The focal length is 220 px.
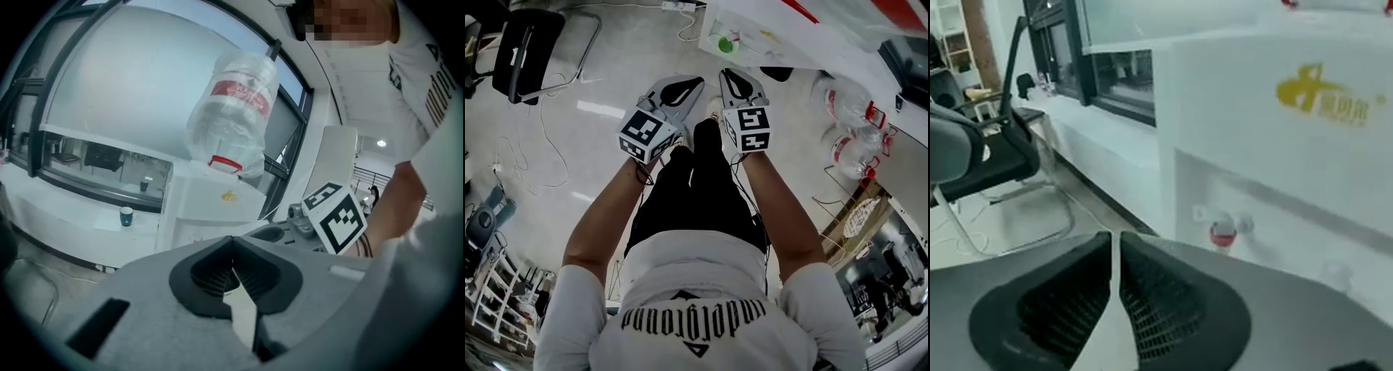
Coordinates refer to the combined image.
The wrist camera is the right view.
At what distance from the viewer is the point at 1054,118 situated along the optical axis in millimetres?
1313

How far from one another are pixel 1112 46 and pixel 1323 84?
127.2 centimetres

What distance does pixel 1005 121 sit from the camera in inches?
24.37

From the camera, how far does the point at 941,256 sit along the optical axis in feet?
2.79

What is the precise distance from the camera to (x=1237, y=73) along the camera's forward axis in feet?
0.46

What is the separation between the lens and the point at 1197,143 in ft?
0.67

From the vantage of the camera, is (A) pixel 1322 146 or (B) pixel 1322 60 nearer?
(B) pixel 1322 60

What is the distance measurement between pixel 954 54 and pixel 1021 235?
2.45 m

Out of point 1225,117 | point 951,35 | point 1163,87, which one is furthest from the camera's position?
point 951,35

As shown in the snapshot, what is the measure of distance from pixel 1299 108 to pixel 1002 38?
248.9 cm

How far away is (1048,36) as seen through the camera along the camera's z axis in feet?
5.07

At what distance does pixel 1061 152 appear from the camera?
4.751 ft

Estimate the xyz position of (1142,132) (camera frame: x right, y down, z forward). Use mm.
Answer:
(-91, -260, 1084)

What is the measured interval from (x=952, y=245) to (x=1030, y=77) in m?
1.63

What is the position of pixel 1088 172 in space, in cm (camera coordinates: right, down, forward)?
(-41.4, -6.7, 124.9)

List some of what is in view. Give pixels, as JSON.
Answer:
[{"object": "white water dispenser", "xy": [1335, 145]}]

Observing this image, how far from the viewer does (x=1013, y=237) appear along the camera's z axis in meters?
1.03

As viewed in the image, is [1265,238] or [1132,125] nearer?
[1265,238]
